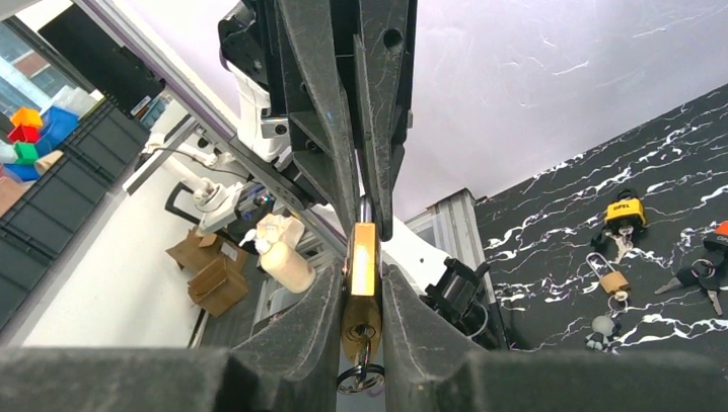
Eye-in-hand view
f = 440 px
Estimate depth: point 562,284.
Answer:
648 mm
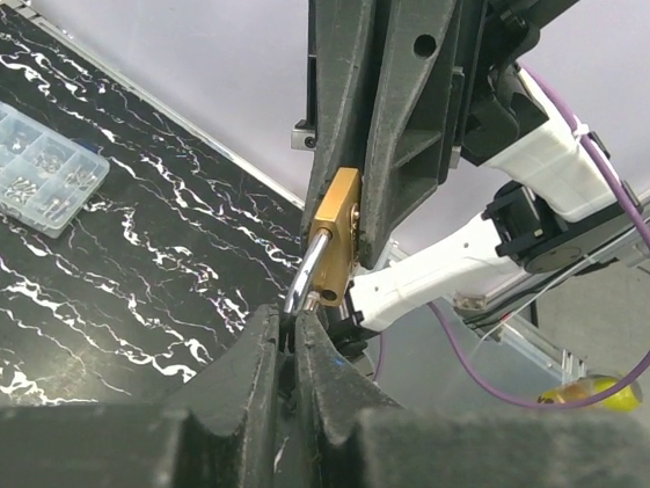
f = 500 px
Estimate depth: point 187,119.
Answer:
897 mm
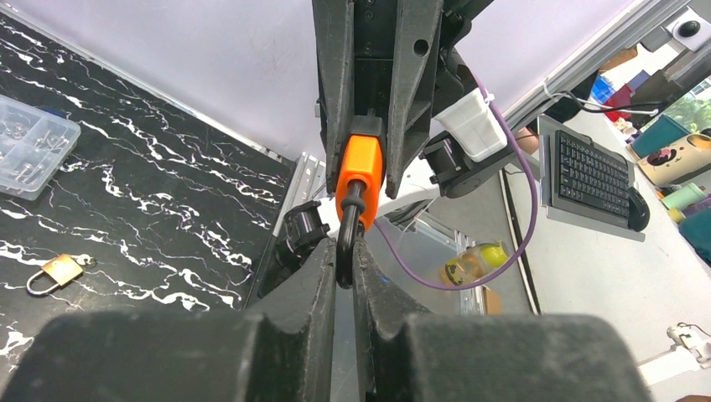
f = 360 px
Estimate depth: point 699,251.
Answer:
1899 mm
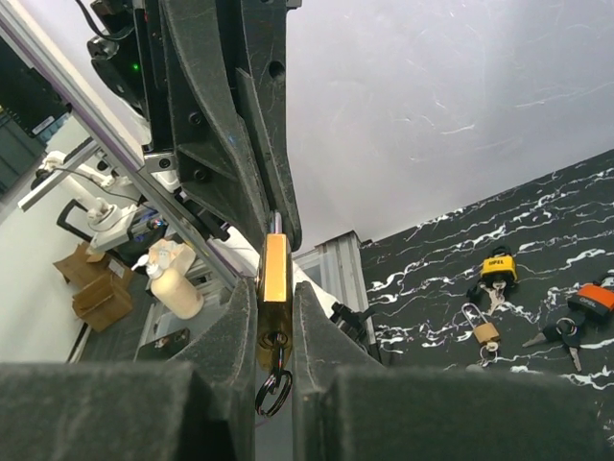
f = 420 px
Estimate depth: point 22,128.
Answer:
798 mm
